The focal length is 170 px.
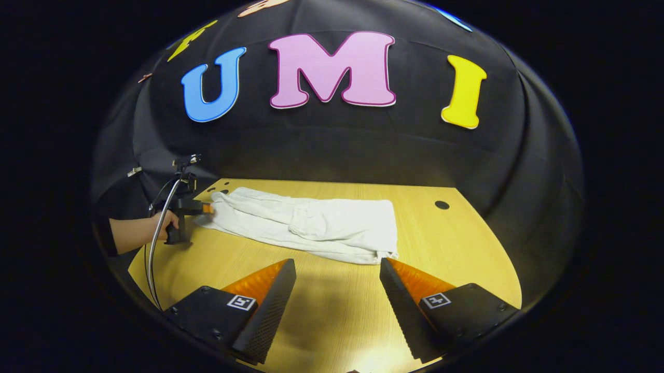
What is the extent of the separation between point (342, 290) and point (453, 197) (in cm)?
60.2

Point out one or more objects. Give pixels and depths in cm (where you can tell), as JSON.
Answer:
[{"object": "cable", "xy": [150, 261]}, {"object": "trousers", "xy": [321, 225], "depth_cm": 44.2}, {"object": "table", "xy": [332, 310], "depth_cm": 22.6}]

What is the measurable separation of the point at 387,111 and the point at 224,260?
66.3cm

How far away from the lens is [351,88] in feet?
1.287

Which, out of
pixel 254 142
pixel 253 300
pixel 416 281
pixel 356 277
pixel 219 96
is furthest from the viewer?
pixel 254 142

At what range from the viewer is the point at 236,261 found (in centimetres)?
32.9

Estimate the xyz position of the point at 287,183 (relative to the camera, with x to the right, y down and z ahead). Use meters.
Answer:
(-0.195, -0.036, 0.682)

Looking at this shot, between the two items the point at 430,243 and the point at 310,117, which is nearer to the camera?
the point at 430,243

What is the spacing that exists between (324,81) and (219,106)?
38.1 centimetres

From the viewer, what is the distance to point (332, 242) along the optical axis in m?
0.392

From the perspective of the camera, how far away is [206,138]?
531mm

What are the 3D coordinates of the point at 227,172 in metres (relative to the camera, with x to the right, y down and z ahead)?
(-0.505, -0.100, 0.673)

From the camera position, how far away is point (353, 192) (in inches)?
24.35

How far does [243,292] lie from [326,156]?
551 millimetres

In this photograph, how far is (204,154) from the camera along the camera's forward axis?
23.58 inches

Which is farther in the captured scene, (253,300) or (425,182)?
(425,182)

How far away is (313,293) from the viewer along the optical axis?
0.264 m

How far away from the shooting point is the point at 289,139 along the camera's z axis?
1.772 ft
